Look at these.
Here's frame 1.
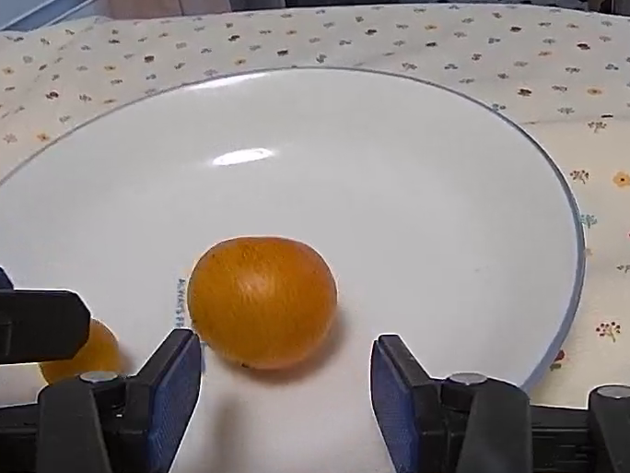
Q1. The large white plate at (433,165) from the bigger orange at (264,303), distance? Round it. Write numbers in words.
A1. eleven centimetres

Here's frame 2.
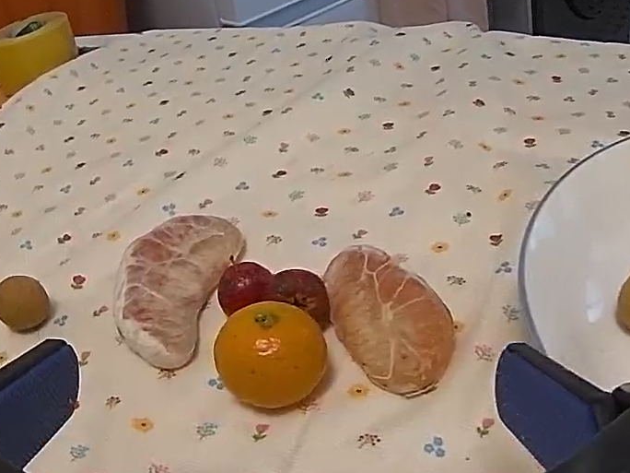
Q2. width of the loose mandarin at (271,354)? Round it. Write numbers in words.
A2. four centimetres

